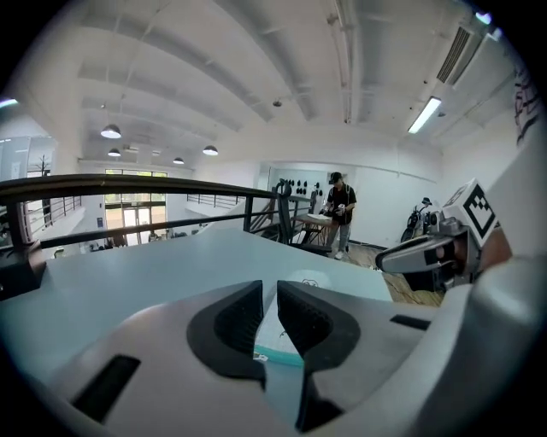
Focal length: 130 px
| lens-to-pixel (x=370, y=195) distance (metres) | 3.13 |
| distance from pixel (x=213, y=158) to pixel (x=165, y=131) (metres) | 2.52 |
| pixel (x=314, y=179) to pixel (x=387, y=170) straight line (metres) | 2.84 |
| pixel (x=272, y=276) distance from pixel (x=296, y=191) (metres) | 5.61 |
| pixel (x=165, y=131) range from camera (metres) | 3.75 |
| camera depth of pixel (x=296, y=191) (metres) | 5.71 |
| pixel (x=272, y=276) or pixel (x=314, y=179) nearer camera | pixel (x=272, y=276) |
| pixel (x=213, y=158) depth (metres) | 5.81 |
